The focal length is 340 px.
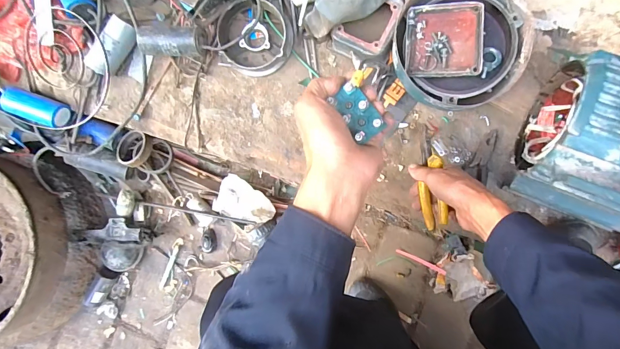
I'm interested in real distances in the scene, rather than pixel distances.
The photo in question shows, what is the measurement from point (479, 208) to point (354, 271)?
1.355ft

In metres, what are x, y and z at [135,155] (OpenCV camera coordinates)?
(-0.384, -0.043, 0.786)

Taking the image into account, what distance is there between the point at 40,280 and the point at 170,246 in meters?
0.244

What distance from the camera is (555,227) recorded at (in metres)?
0.526

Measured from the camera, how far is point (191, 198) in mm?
806

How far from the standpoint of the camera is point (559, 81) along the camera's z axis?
476 mm

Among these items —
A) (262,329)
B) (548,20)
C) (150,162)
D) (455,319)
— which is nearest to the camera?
(262,329)

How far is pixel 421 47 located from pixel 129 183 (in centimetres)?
69.9

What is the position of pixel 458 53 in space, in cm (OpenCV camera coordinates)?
(22.6, -18.4, 49.8)

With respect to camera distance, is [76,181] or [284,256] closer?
[284,256]

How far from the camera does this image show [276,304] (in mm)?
280

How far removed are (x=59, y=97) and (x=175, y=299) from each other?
19.69 inches

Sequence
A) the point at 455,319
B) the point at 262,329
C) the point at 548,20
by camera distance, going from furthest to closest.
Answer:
the point at 455,319, the point at 548,20, the point at 262,329

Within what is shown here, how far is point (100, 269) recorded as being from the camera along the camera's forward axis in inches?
33.67

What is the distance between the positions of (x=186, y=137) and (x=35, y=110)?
29.0cm

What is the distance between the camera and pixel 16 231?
800 millimetres

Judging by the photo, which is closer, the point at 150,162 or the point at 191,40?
the point at 191,40

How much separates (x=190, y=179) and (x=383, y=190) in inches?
17.90

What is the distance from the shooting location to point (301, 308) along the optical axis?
28.0 centimetres

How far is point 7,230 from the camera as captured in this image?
2.637ft

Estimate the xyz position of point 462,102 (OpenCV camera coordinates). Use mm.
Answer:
(241, -114, 519)

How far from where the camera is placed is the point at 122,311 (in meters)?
0.868
